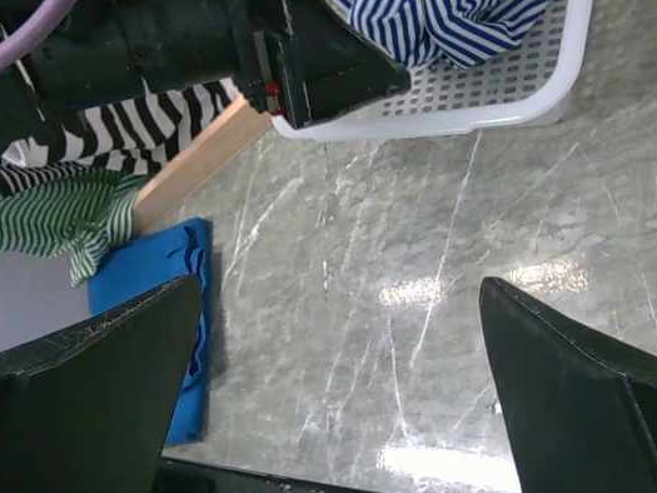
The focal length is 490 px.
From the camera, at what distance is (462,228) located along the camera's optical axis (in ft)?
1.352

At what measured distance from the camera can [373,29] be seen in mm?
426

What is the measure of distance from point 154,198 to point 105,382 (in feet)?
2.070

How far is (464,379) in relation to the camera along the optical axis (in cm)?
38.9

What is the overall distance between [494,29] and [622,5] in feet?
0.314

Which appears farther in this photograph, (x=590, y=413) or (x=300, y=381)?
(x=300, y=381)

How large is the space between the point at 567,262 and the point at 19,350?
1.138 ft

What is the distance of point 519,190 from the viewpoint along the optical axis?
0.384 m

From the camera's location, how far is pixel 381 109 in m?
0.487

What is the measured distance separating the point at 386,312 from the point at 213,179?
34.0 cm

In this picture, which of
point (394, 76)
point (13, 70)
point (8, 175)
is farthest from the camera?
point (8, 175)

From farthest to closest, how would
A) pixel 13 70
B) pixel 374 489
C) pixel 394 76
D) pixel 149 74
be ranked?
pixel 374 489 → pixel 394 76 → pixel 149 74 → pixel 13 70

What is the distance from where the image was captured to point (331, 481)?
459 millimetres

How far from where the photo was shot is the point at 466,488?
14.72 inches

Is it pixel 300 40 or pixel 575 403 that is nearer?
pixel 575 403

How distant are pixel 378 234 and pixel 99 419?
1.271 ft

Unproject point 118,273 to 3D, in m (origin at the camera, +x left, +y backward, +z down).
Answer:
(0.303, -0.727, 0.038)

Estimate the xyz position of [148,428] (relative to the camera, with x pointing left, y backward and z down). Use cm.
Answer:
(4.2, -11.8, 4.2)

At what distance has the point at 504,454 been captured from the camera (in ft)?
1.177

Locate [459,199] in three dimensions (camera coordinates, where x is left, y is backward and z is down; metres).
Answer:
(-0.114, -0.419, -0.041)

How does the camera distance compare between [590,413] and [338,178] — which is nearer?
[590,413]

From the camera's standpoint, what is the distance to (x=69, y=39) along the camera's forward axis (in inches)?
10.07
